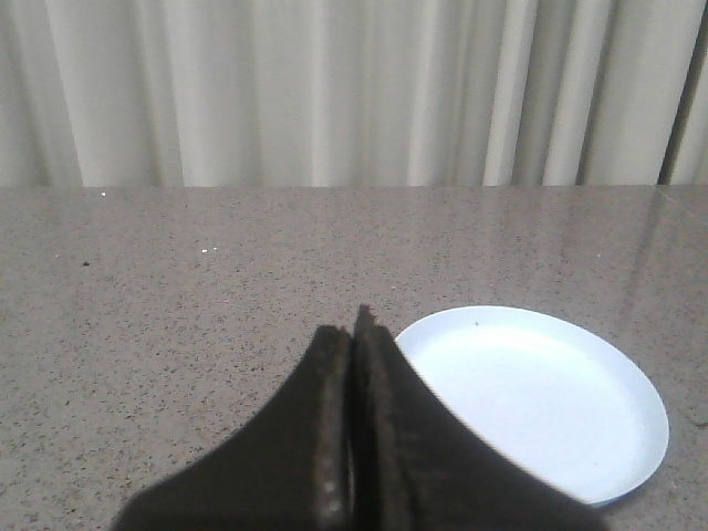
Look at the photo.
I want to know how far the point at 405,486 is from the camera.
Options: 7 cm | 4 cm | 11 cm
7 cm
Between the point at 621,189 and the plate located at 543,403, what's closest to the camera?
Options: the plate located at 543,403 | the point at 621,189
the plate located at 543,403
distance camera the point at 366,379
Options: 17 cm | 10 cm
10 cm
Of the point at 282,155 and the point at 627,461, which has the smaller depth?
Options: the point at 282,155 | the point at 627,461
the point at 627,461
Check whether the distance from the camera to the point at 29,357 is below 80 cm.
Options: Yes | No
Yes
